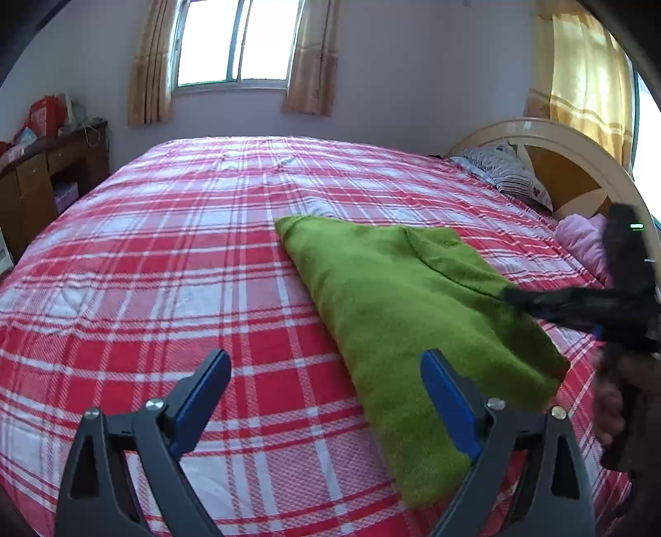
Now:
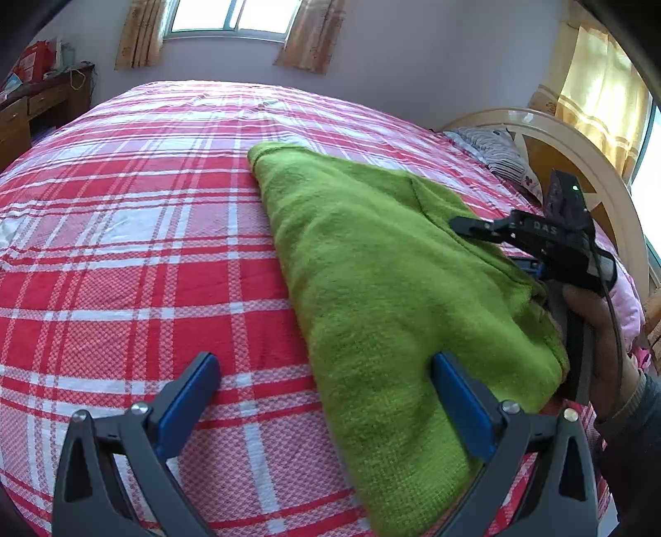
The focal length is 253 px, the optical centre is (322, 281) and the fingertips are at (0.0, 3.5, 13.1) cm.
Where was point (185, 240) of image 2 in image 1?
[248, 312]
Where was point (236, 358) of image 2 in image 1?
[305, 397]
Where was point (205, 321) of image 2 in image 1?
[278, 373]
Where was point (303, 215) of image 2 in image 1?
[333, 284]
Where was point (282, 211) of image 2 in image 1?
[316, 282]
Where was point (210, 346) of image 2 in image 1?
[284, 391]
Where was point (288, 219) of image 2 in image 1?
[323, 288]
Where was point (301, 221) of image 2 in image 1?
[333, 290]
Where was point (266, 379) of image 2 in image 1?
[327, 410]
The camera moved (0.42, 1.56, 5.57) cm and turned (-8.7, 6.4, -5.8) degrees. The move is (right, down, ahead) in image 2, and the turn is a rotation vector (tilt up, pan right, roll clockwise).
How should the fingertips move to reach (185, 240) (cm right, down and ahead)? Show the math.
Match in image 1: (248, 312)
Lens distortion: too large to triangulate
Estimated depth ≈ 15.5 cm
Right of the camera ≈ -9.5 cm
Down from the camera ≈ -2.8 cm
Offset = (right, down, depth) - fingertips = (-9.5, -2.8, 15.5) - (0.0, 3.5, 13.1) = (-9.5, -6.3, 2.4) cm
Would the fingertips close on that exact spot? no
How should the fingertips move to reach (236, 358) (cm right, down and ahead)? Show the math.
Match in image 1: (305, 397)
Lens distortion: small
Corrected for the turn = (305, 397) rotated by (8.7, -6.4, 5.8) degrees = (269, 351)
Shift in x = 269 - 236 = 33 px
Pixels from centre = 269 - 322 = -53 px
Depth = (focal length · move right - pixels from centre · move ahead) / shift = (253 · 0.42 - (-53) · 5.57) / 33 = (106.26 - (-295.21)) / 33 = 401.47 / 33 = 12.2 cm
Right of the camera ≈ -4.4 cm
Down from the camera ≈ 4.0 cm
Offset = (right, down, depth) - fingertips = (-4.4, 4.0, 12.2) - (0.0, 3.5, 13.1) = (-4.4, 0.5, -0.9) cm
Would the fingertips close on that exact spot? maybe
